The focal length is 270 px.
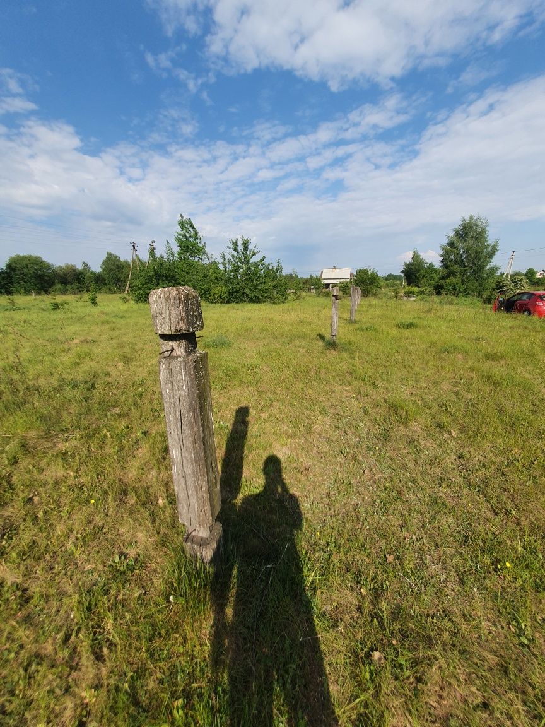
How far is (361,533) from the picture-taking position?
2.47 m

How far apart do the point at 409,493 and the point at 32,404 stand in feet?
17.5

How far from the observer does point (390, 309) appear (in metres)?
15.0

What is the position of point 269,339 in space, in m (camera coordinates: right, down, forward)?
(-0.09, -0.78, 8.86)

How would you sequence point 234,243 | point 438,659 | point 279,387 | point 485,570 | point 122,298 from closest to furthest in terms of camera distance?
point 438,659 < point 485,570 < point 279,387 < point 234,243 < point 122,298

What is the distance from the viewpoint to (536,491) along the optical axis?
2805mm

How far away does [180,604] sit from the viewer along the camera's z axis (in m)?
1.76

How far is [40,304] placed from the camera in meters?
23.2

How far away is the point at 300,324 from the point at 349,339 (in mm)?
3292

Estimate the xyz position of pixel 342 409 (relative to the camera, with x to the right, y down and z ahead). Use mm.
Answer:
(1158, 770, 4477)

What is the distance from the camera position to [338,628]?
5.86 ft

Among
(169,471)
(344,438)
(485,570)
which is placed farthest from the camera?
(344,438)

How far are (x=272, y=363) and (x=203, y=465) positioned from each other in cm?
475

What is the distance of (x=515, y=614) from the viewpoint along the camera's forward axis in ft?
6.07

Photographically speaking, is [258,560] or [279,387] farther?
[279,387]

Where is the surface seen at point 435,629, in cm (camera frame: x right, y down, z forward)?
(108, 176, 178)

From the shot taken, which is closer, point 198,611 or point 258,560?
point 198,611

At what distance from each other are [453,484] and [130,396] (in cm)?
492

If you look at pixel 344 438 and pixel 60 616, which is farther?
pixel 344 438

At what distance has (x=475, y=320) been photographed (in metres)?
11.1

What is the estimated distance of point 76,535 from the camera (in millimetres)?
2250

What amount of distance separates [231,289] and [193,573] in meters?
23.9

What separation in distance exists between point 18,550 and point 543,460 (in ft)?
17.3
